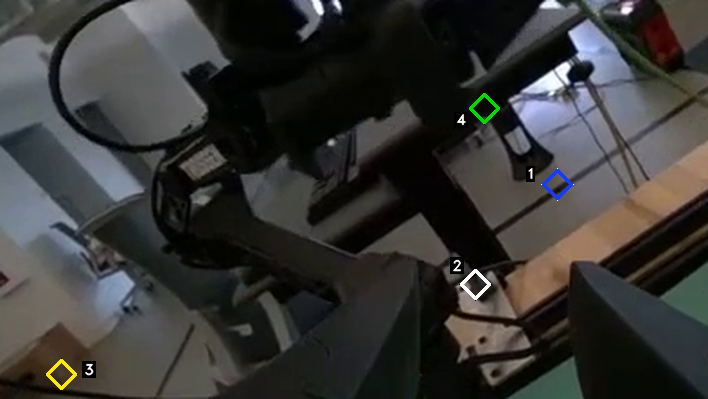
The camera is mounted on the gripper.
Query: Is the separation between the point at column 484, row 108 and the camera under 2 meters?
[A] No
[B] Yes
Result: B
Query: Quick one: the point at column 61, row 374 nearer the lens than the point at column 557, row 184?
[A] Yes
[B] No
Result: B
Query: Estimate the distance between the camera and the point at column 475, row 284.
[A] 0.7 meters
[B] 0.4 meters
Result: A
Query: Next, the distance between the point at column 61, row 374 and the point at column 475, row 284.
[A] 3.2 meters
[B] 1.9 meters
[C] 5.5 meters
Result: C
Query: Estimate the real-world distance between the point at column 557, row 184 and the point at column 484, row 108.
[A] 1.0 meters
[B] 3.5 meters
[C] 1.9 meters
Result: C
